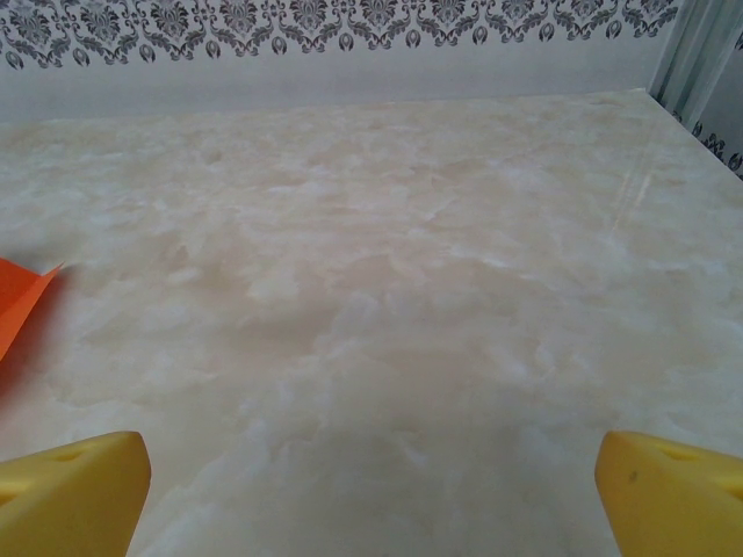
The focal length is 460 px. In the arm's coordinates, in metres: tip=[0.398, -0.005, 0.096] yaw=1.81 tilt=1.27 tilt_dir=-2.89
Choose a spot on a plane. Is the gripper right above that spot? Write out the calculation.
Plane: pixel (20, 304)
Going straight down, the gripper lands: below the image
Offset right in the image ≈ -0.194 m
Offset up in the image ≈ 0.126 m
Image right, in the arm's axes = (cos(yaw), sin(yaw)) = (cos(1.81), sin(1.81)) = (-0.237, 0.972)
Image up, in the arm's axes = (-sin(yaw), cos(yaw)) = (-0.972, -0.237)
Move = offset right × image right + offset up × image up = -0.194 × (-0.237, 0.972) + 0.126 × (-0.972, -0.237) = (-0.076, -0.218) m
New position = tip + move = (0.398, -0.005) + (-0.076, -0.218) = (0.322, -0.223) m
Length of the move = √((-0.076)² + (-0.218)²) = 0.231 m
Lined up (within 0.02 m)? 0.231 ≥ 0.02, so no
